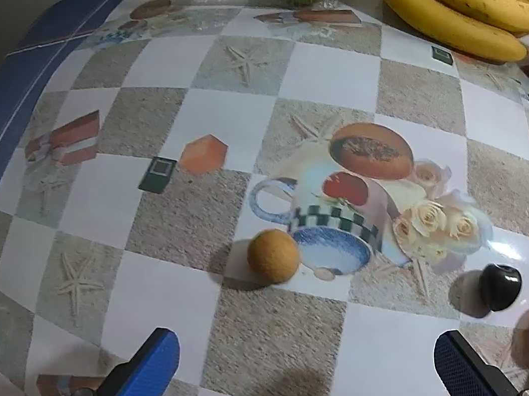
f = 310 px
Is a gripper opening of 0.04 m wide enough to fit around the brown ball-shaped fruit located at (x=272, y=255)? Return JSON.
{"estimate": true}
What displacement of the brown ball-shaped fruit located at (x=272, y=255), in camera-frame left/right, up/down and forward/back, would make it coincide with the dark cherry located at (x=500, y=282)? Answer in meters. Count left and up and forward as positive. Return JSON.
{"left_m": -0.121, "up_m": -0.016, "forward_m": -0.001}
